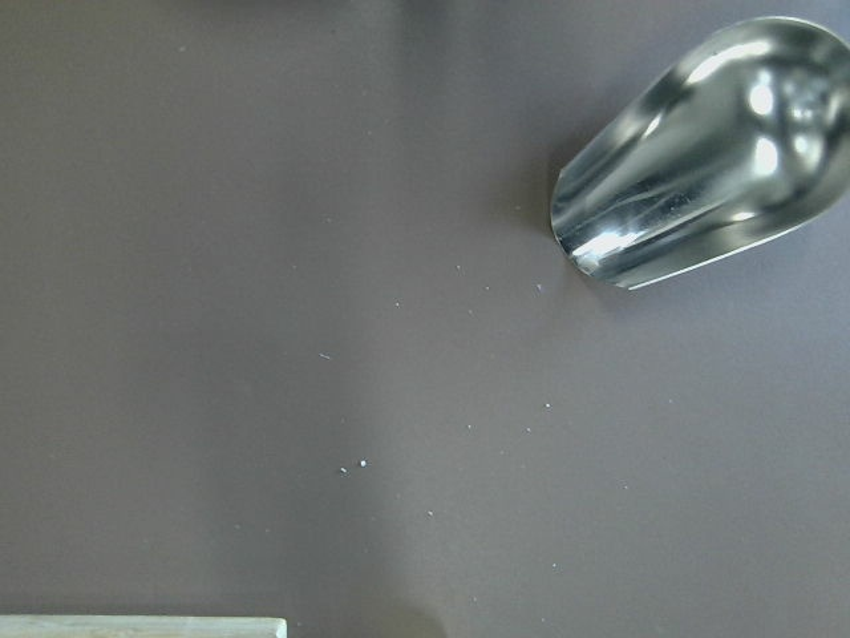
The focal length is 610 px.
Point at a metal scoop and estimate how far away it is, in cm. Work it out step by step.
Pixel: (727, 156)
Edges: (656, 81), (772, 238)
Apparent size = √((772 - 656)² + (238 - 81)²) = 195 px
True size ≈ 9.5 cm
Distance from the camera = focal length · true size / apparent size = 610 · 9.5 / 195 = 29.7 cm
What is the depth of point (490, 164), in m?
0.321
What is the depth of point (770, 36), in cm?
27.8
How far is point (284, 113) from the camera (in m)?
0.319
